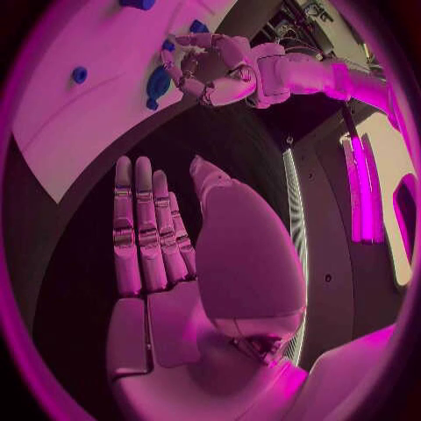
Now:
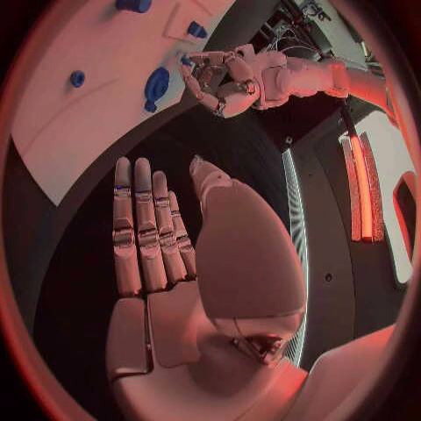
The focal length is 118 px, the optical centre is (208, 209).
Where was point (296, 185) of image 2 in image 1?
[297, 183]
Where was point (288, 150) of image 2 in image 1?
[288, 150]
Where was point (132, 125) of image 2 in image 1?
[132, 123]
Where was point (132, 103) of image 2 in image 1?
[134, 100]
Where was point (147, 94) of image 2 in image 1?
[149, 92]
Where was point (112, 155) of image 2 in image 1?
[113, 154]
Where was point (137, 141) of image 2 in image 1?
[138, 140]
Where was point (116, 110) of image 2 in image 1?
[117, 108]
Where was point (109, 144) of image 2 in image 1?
[109, 142]
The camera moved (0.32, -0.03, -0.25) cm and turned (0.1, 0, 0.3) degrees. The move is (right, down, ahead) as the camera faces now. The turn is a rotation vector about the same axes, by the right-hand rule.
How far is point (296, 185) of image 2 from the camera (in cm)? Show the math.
In image 1: (297, 183)
Lens distortion: too large to triangulate
Estimated depth ≈ 191.2 cm
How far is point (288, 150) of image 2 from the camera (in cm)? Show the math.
In image 1: (288, 150)
Lens distortion: too large to triangulate
Estimated depth ≈ 244.2 cm
